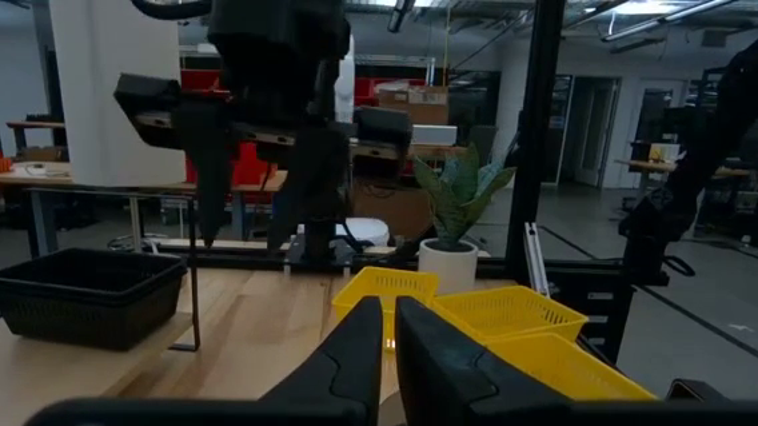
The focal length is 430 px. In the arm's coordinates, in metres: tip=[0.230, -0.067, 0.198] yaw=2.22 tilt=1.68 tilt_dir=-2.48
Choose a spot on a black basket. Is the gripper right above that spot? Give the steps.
Black basket: at (87, 298)
Going straight down, the gripper lands: below the picture
Gap right in the picture ≈ -0.247 m
Gap up in the picture ≈ 0.262 m
Picture right, in the arm's axes = (cos(yaw), sin(yaw)) = (cos(2.22), sin(2.22)) = (-0.605, 0.797)
Picture up, in the arm's axes = (-sin(yaw), cos(yaw)) = (-0.797, -0.605)
Move = gap right · picture right + gap up · picture up = -0.247 · (-0.605, 0.797) + 0.262 · (-0.797, -0.605) = (-0.059, -0.355) m
Goal = tip + move = (0.230, -0.067) + (-0.059, -0.355) = (0.171, -0.422) m
Distance to move = √((-0.059)² + (-0.355)²) = 0.360 m
Lined up (within 0.02 m)? 0.360 ≥ 0.02, so no
